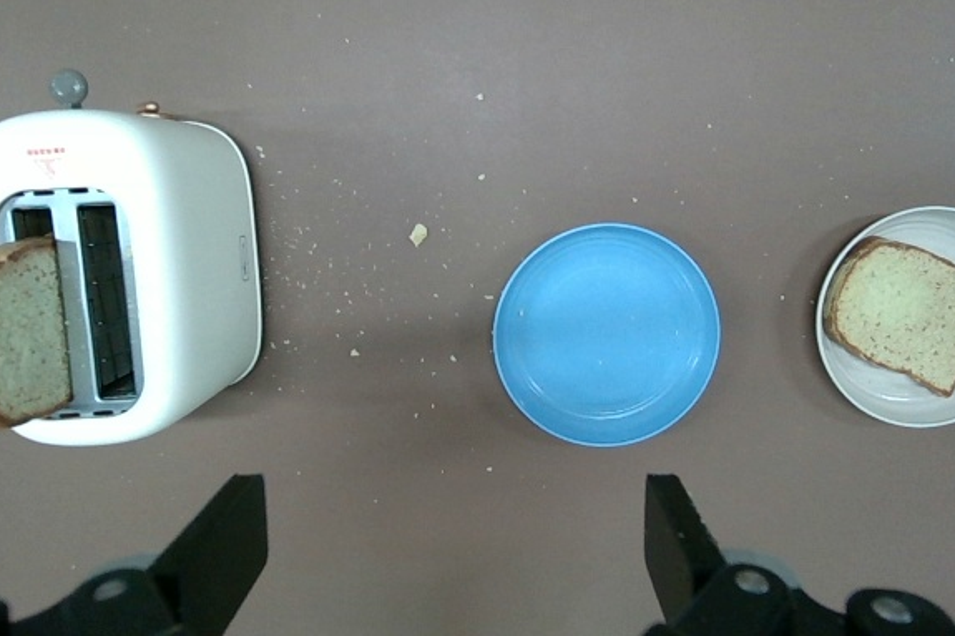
Should the TCP slide left or right to align with the blue plate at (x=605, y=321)? Use a full sentence.
Answer:
With respect to the fingers, the blue plate is located on the right.
According to the camera on the gripper, do we move up or down to point at the toaster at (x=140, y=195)? Use a full sentence.
Answer:
Seen from the hand camera, aiming at the toaster calls for a shift up.
Measured only along the gripper's pointing direction, how far away from the fingertips is the slice at (x=15, y=352)? Use a full sentence.
Answer:
Only counting the approach direction, the slice at (x=15, y=352) is forward of the fingertip plane by 0.206 m.
If the end effector travels 0.2 m straight along where it's pointed, does it stop short of the blue plate?
Answer:
Yes
what's the side-to-side gap from the fingers to the toaster
Use a full sentence.
Answer:
Laterally, the toaster lies away from the gripper tips by 0.218 m left.
How far in front of the tool tip does the toaster sit along the gripper's axis, ignoring sideways offset? Use a full sentence.
Answer:
The gripper's remaining advance to be level with the toaster is 0.250 m.
